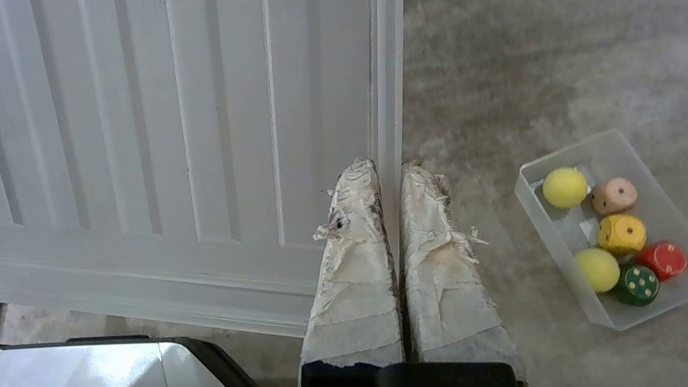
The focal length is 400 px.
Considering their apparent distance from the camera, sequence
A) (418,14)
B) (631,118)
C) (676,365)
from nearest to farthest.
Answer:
(676,365) → (631,118) → (418,14)

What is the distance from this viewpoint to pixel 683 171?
649 millimetres

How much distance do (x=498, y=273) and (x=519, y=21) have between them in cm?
52.0

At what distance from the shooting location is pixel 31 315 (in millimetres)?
709

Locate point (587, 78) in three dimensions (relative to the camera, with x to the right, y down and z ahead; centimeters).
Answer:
(45.8, -21.7, 73.2)

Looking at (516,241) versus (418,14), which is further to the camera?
(418,14)

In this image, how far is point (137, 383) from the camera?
1.307 ft

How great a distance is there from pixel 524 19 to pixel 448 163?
36.0cm

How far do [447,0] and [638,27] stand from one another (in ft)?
1.233

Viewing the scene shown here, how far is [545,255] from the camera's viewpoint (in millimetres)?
631

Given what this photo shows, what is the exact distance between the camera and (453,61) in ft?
2.565

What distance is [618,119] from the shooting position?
69.6 centimetres

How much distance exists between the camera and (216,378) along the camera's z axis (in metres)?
0.397

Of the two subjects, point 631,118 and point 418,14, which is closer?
point 631,118

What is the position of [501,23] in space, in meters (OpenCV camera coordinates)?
(0.321, -0.346, 0.799)

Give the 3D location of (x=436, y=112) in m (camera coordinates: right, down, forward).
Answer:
(0.175, -0.152, 0.746)

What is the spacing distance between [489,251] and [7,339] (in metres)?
0.854

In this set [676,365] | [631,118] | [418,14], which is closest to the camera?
[676,365]

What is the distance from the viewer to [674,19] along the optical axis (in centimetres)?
75.3

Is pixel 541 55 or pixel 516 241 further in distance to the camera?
pixel 541 55

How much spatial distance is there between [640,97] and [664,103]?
4.0cm

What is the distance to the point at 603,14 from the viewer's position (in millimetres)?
777

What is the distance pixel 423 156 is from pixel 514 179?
0.164m
